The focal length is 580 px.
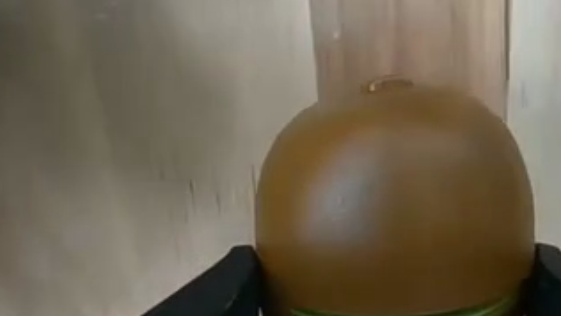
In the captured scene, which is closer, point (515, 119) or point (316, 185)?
point (316, 185)

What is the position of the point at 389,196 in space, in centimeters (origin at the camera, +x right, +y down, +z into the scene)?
(1.7, 0.6, 8.5)

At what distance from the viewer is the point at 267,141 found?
12.7 centimetres

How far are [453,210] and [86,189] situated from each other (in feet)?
0.258

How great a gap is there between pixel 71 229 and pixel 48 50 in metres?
0.038

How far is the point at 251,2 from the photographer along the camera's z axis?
0.386 ft

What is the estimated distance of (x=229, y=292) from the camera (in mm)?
85

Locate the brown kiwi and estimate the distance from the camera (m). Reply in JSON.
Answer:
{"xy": [393, 270], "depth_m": 0.086}

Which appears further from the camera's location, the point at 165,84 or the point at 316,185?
the point at 165,84

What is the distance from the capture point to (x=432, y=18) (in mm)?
122

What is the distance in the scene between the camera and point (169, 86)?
12.1 centimetres

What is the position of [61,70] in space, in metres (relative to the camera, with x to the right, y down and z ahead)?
(-0.042, -0.017, 0.118)

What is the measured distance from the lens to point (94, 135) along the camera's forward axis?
123 mm

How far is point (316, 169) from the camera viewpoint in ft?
0.294

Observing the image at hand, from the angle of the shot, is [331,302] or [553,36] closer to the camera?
[331,302]

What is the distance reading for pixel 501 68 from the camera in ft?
0.417

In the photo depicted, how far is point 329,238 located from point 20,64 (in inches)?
2.79

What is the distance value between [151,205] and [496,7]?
0.285 ft
